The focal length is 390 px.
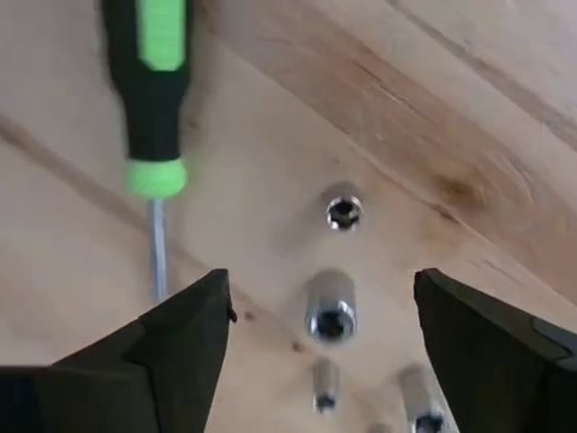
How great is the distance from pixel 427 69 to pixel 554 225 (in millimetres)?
79

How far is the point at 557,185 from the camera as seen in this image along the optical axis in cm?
14.5

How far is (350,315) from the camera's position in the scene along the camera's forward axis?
0.477ft

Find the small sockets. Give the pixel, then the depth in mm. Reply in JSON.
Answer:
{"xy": [332, 306], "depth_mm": 147}

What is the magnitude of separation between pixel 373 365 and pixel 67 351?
0.508 feet

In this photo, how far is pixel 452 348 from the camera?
0.085 m

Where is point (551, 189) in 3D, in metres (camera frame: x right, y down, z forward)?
(0.099, -0.010, 0.146)

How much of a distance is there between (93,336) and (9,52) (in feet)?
0.436

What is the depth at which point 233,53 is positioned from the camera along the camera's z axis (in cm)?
14.5

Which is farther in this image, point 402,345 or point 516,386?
point 402,345

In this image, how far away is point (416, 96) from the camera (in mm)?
142

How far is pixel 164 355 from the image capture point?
0.063 meters

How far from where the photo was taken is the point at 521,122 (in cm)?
14.0

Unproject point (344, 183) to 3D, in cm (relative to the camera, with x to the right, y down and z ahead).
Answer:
(2.2, -1.3, 15.5)

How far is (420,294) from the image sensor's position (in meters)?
0.105

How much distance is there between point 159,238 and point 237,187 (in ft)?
0.135

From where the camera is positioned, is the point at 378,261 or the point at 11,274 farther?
the point at 11,274

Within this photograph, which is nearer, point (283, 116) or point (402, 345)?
point (283, 116)
